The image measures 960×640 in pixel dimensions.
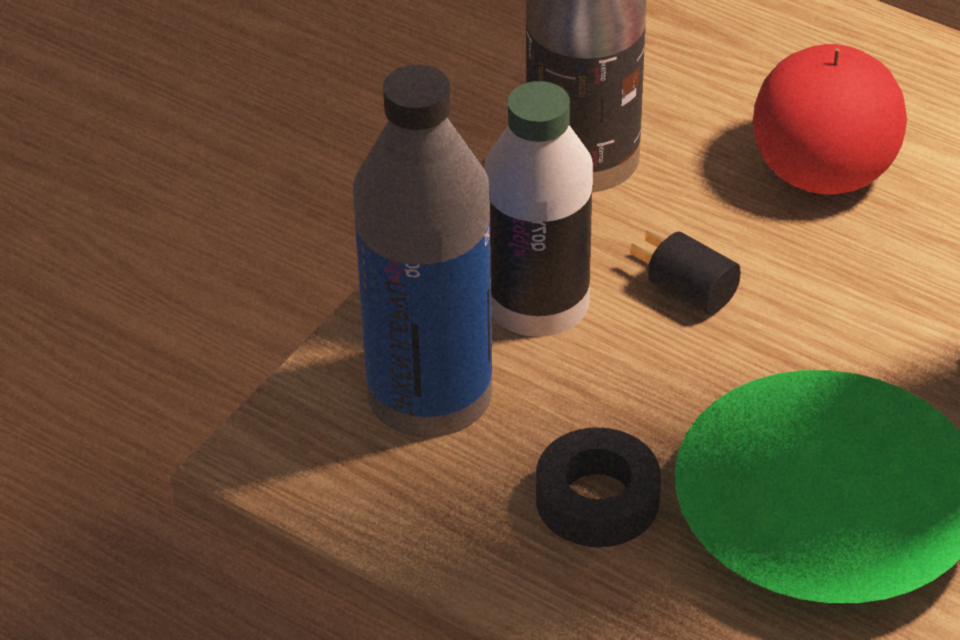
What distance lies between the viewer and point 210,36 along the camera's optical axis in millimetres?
2934

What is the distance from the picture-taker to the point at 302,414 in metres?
1.225

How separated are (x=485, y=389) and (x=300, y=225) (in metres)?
1.504

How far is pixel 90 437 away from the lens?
8.139ft

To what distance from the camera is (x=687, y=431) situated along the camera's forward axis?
3.888 feet

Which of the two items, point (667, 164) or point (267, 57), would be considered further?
point (267, 57)

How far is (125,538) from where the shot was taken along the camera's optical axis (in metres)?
2.386

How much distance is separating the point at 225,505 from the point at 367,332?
0.109m

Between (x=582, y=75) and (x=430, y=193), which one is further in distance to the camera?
(x=582, y=75)

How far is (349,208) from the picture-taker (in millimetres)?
2716

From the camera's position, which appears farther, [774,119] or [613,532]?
[774,119]

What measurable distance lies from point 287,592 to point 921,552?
4.152 feet

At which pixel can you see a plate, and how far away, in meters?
[824,486], 1.181 meters

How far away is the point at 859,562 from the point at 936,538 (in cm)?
3.8

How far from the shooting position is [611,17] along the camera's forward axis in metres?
1.260

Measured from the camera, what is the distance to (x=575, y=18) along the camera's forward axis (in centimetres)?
125.8

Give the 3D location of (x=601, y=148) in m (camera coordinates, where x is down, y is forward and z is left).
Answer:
(-0.092, 1.316, -0.065)

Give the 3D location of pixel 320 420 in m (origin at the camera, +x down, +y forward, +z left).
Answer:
(0.050, 1.222, 0.080)
